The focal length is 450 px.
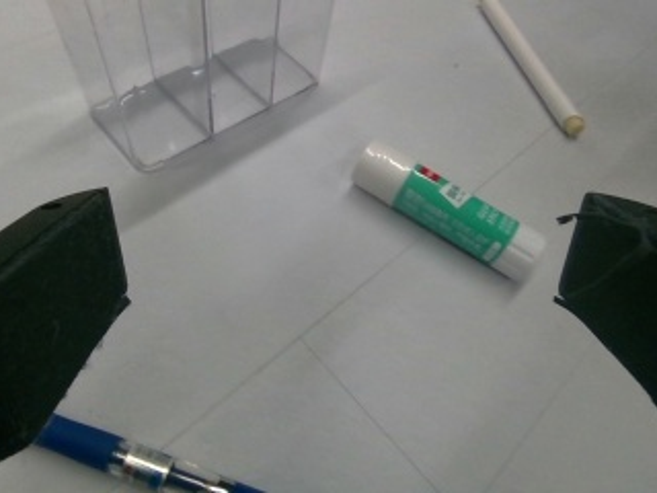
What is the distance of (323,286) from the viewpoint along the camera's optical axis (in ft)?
0.68

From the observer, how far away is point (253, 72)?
23.2 cm

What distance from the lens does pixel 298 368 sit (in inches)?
7.29

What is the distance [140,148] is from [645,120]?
0.33 metres

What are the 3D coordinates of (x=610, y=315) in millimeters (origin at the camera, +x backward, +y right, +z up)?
(-77, 48, -12)

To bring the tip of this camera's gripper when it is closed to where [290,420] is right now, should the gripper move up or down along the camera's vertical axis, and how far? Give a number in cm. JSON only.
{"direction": "down", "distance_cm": 7.3}

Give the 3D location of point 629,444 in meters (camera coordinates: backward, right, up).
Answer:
(-0.192, 0.127, -0.084)

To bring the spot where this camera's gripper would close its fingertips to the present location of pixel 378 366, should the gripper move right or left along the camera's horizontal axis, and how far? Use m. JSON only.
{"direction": "right", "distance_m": 0.021}

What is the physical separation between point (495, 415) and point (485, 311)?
1.88 inches

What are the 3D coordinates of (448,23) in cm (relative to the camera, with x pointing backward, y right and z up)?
(-33.8, 9.0, 16.8)

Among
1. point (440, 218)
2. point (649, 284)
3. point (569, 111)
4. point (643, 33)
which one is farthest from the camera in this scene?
point (643, 33)

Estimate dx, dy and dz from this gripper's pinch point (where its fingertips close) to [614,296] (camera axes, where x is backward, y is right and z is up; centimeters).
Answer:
(3.2, 4.7, -1.3)

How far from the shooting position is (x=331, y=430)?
175 millimetres

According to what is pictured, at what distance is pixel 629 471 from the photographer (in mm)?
186

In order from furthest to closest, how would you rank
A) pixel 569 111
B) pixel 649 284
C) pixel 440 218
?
pixel 569 111 > pixel 440 218 > pixel 649 284

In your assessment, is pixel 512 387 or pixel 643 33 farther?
pixel 643 33

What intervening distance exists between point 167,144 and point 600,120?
28.0cm

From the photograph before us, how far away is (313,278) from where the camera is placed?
0.683ft

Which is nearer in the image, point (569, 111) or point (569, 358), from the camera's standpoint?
point (569, 358)

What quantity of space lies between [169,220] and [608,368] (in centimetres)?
21.7

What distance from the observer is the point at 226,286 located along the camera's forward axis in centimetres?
19.9

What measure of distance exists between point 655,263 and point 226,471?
0.15 m

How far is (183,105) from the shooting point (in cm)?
21.3

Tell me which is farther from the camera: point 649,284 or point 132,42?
point 132,42

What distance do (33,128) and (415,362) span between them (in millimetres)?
225

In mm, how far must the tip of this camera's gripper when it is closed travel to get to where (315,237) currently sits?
113

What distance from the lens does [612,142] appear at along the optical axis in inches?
11.63
